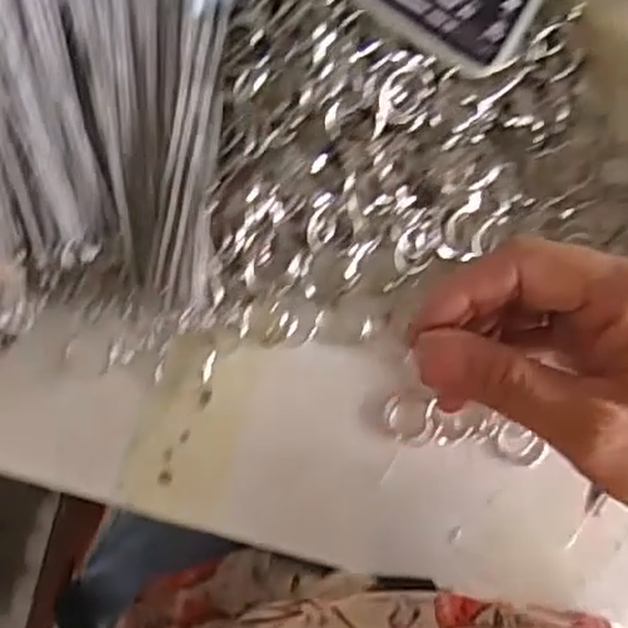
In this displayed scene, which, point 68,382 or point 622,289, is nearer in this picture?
point 622,289

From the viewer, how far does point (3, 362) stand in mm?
378

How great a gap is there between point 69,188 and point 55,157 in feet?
0.047

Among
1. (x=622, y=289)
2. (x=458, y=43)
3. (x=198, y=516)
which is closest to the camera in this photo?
(x=622, y=289)

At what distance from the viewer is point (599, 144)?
0.399 m

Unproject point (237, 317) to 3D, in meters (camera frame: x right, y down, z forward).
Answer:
(-0.037, 0.001, 0.383)

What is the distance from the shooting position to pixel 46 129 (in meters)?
0.347

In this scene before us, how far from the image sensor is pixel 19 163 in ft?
1.135

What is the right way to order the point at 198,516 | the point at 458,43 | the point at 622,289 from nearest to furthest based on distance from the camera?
the point at 622,289 < the point at 458,43 < the point at 198,516

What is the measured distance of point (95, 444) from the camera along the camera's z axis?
380 millimetres

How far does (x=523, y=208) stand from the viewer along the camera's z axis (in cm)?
38.6

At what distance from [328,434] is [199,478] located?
65 mm

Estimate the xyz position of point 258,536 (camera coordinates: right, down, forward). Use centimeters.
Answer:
(-2.6, 10.5, 38.4)

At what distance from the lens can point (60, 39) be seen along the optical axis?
0.342 m

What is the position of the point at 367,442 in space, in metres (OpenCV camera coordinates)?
(0.026, 0.061, 0.388)

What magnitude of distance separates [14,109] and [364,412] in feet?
0.682

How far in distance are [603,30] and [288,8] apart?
0.143 metres

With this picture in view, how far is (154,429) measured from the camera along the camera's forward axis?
1.251 ft

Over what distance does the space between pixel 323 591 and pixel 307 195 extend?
0.587 ft

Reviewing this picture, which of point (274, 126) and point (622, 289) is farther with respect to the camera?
point (274, 126)

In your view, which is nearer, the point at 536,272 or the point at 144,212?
the point at 536,272

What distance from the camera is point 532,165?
383mm

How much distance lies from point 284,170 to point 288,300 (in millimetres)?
62
